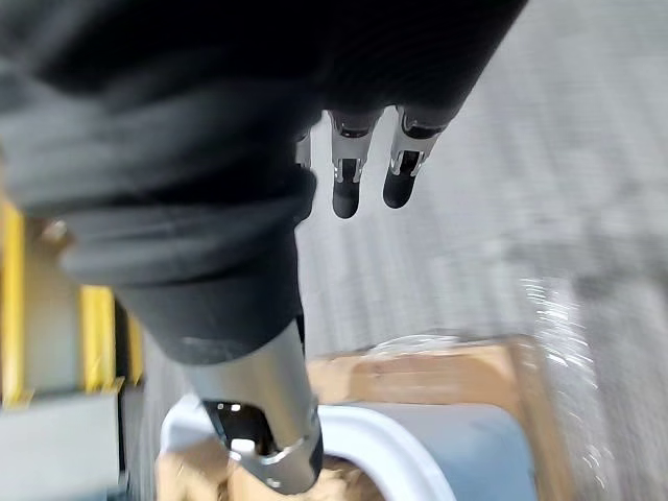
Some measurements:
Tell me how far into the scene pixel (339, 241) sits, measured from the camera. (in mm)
844
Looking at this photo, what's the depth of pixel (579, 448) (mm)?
444
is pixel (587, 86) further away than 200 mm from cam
yes
